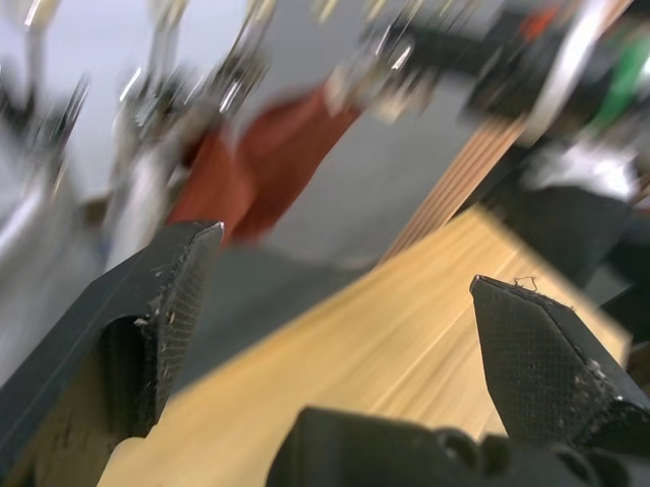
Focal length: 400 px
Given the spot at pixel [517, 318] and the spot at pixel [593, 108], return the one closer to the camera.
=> The spot at pixel [517, 318] is in front.
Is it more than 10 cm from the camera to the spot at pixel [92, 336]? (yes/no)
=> no
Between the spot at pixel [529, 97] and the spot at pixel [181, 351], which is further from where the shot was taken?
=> the spot at pixel [529, 97]
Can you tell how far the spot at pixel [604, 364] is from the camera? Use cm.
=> Around 6.8 cm.
